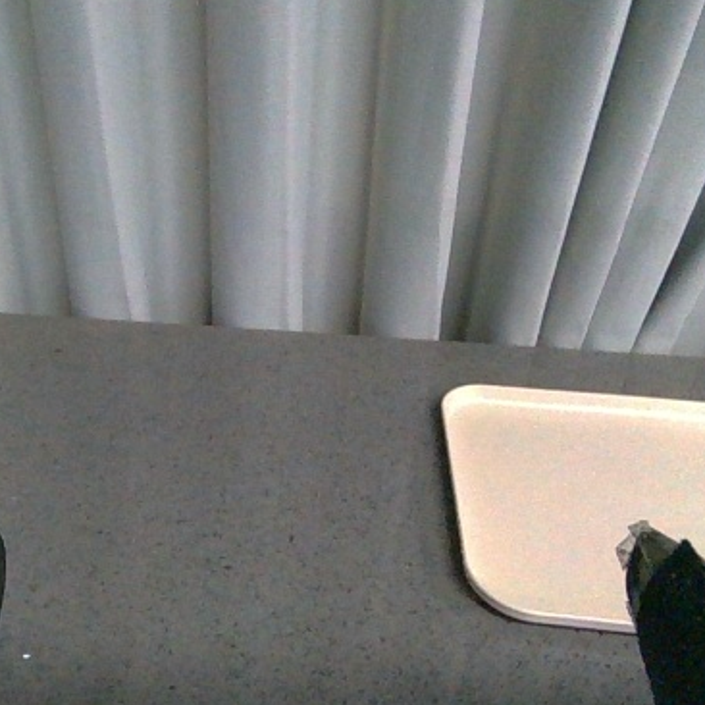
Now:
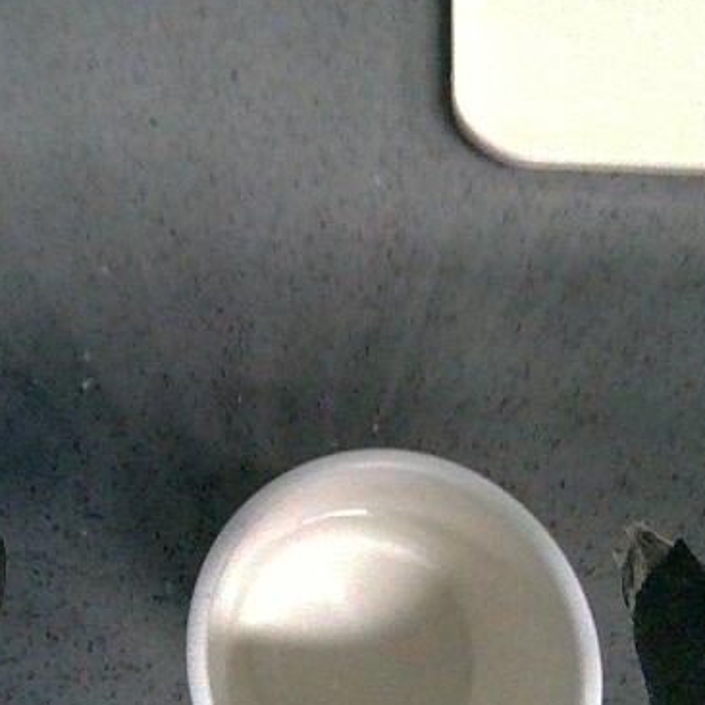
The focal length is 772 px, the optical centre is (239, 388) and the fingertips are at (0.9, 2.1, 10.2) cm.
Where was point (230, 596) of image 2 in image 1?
out of view
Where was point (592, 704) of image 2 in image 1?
out of view
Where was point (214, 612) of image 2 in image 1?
out of view
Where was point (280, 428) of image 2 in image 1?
out of view
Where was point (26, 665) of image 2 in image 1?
out of view
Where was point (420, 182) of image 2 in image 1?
[445, 628]
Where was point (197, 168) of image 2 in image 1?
[263, 605]
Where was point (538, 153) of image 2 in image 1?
[539, 612]
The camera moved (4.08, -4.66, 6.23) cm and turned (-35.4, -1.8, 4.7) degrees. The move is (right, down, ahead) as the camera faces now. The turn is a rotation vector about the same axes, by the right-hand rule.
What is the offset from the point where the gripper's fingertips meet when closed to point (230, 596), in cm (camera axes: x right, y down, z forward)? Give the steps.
In image 1: out of view, so can't triangulate
Estimated depth ≈ 20.7 cm
Right of the camera = (x - centre x) × depth / focal length = (230 - 239) × 20.7 / 772 = -0.2 cm
Down from the camera = (y - centre y) × depth / focal length = (596 - 388) × 20.7 / 772 = 5.6 cm
From the fingertips = (right, down, depth) - fingertips = (-0.2, 5.6, 20.7) - (0.9, 2.1, 10.2) = (-1.1, 3.5, 10.5) cm
Between the fingers? no
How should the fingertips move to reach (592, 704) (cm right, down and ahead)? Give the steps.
In image 1: out of view, so can't triangulate
Estimated depth ≈ 16.5 cm
Right of the camera = (x - centre x) × depth / focal length = (592 - 239) × 16.5 / 772 = 7.5 cm
Down from the camera = (y - centre y) × depth / focal length = (704 - 388) × 16.5 / 772 = 6.8 cm
From the fingertips = (right, down, depth) - fingertips = (7.5, 6.8, 16.5) - (0.9, 2.1, 10.2) = (6.6, 4.7, 6.3) cm
Between the fingers? no
